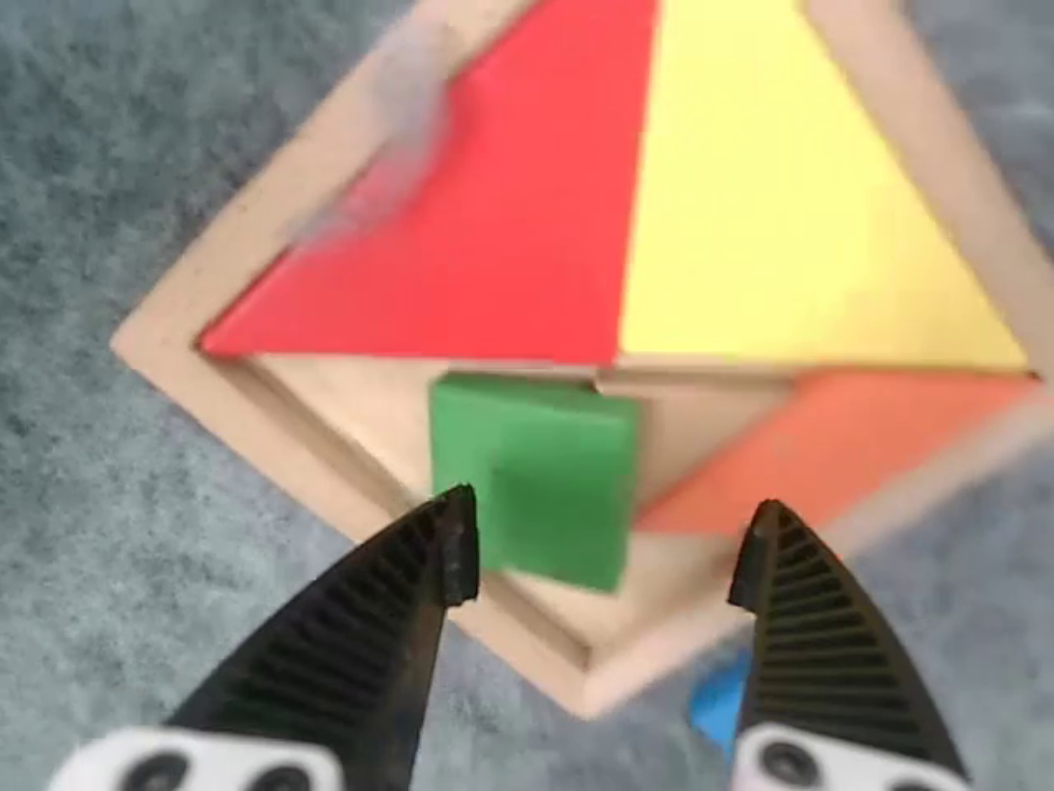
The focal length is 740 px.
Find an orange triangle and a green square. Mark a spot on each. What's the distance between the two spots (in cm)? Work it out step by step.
Orange triangle: pixel (824, 447), depth ≈ 13.1 cm
Green square: pixel (531, 475), depth ≈ 12.8 cm
Difference in the image plane ≈ 5.2 cm
Depth difference = 13.1 - 12.8 = 0.3 cm
Straight-line distance = sqrt(difference in the image plane^2 + depth difference^2) = sqrt(5.2^2 + 0.3^2) = 5.2 cm
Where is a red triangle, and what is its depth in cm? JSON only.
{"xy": [478, 215], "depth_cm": 11.2}
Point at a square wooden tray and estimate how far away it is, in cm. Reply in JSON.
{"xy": [173, 355], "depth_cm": 12.4}
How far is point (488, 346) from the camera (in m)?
0.12
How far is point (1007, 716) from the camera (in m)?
0.17
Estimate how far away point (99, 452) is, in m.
0.14
